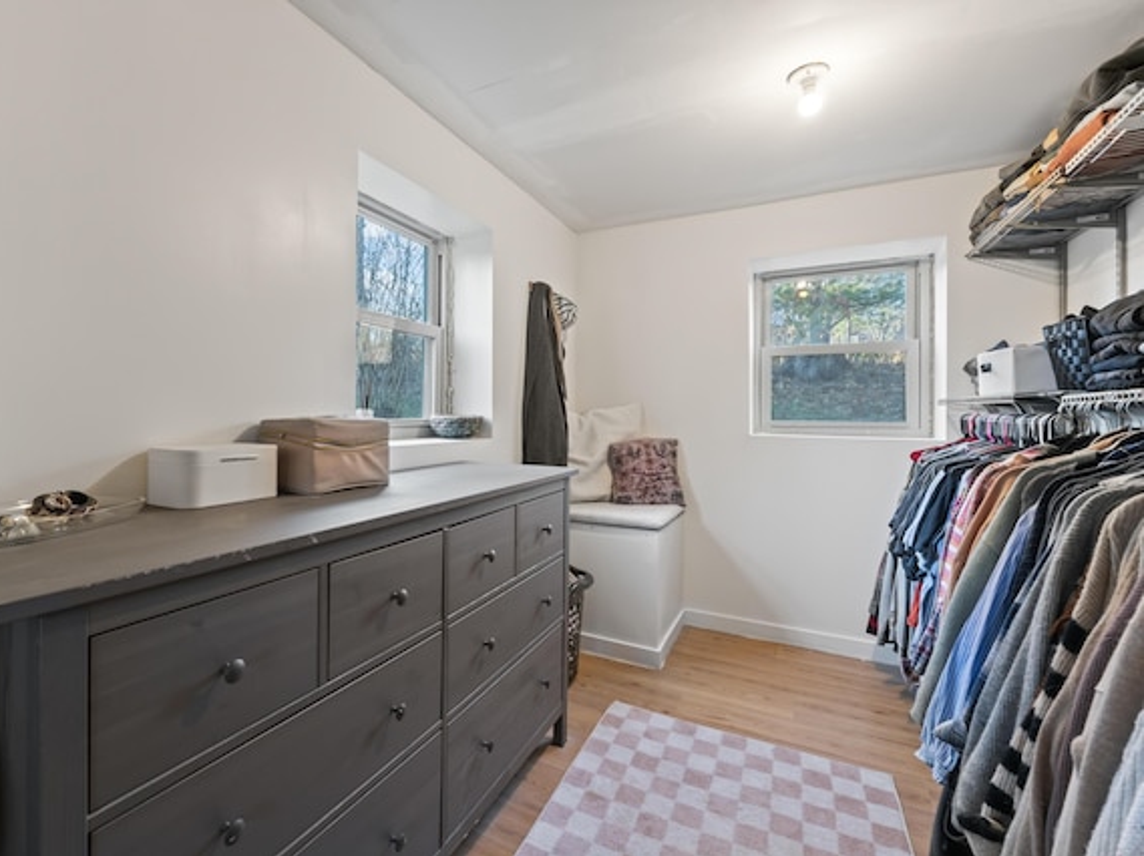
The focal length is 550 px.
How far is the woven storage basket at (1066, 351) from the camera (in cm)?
164.7
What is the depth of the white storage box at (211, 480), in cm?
111.7
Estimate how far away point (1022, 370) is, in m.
1.818
